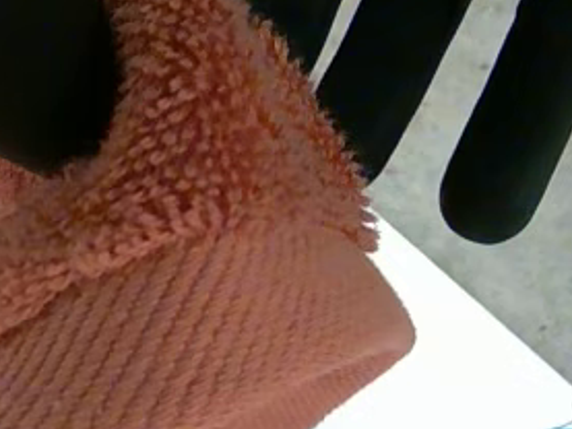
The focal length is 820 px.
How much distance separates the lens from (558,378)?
61.9 centimetres

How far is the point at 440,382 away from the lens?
504 millimetres

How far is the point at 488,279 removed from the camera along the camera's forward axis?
636 millimetres

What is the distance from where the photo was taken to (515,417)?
0.53 meters

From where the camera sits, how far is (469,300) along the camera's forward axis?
62.9cm

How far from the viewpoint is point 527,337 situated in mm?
632

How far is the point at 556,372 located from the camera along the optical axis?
2.051 feet

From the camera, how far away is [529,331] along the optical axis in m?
0.63
